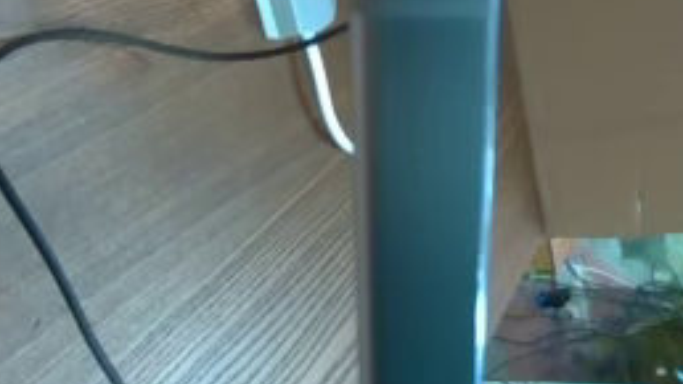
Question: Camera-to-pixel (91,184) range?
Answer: 40.0cm.

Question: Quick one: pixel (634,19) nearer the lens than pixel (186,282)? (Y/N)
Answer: N.

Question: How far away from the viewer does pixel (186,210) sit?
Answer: 45.5cm.

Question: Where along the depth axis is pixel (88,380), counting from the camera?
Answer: 39.6cm.

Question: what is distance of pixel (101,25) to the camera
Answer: 40.8cm.

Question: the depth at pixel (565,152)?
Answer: 92.8cm.

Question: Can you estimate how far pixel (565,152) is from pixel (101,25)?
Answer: 63.2cm.

